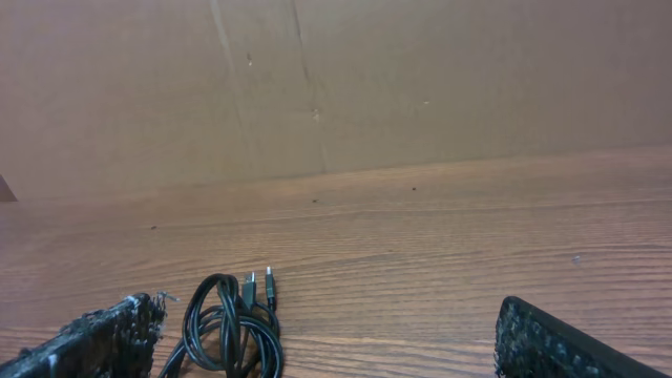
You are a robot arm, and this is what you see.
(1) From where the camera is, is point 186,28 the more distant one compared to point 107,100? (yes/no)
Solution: no
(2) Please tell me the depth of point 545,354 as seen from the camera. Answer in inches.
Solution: approx. 3.0 inches
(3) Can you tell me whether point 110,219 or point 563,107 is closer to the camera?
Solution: point 563,107
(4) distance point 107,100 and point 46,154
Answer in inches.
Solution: approx. 9.6 inches
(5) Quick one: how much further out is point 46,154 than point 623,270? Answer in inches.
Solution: approx. 18.1 inches
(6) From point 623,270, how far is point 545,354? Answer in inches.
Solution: approx. 13.0 inches
